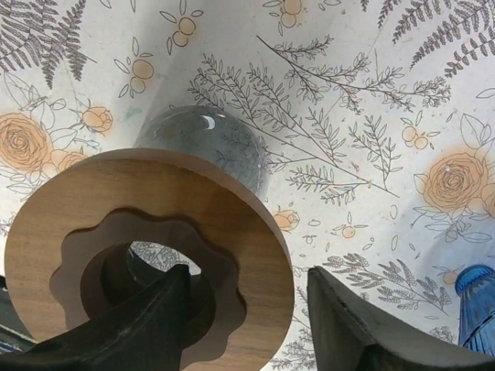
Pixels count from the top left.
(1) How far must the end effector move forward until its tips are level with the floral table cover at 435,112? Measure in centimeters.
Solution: About 12.8 centimeters.
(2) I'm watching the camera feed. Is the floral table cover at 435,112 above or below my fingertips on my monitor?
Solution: The floral table cover at 435,112 appears above the fingertips in the shot.
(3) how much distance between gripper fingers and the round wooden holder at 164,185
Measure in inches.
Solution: Around 2.0 inches to the round wooden holder at 164,185.
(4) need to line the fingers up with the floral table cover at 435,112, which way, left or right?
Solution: Going by the photo, right.
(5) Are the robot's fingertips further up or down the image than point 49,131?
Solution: The robot's fingertips are further down in the image.
